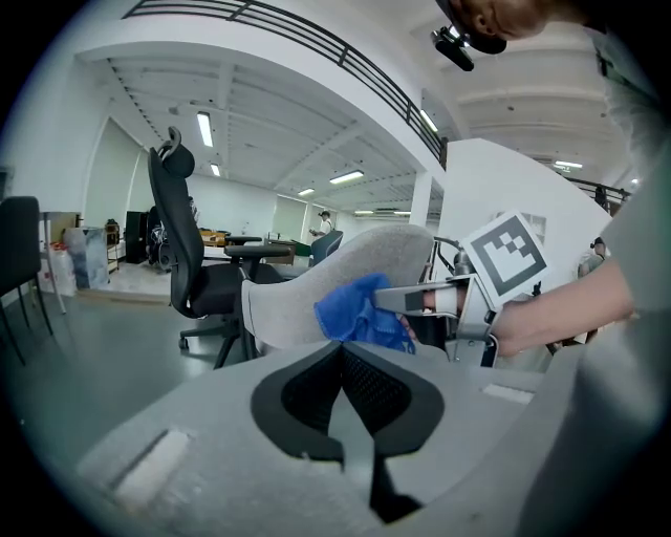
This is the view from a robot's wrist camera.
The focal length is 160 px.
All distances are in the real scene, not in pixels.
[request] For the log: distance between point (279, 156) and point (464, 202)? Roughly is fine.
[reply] 440 cm
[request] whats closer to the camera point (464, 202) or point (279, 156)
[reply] Point (464, 202)
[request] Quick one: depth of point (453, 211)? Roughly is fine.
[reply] 289 cm
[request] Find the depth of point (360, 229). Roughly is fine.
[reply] 623 cm
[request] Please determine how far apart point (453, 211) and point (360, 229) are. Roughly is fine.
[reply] 371 cm
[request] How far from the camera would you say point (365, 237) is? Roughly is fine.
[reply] 22 cm
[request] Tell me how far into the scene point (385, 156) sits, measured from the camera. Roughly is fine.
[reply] 277 cm
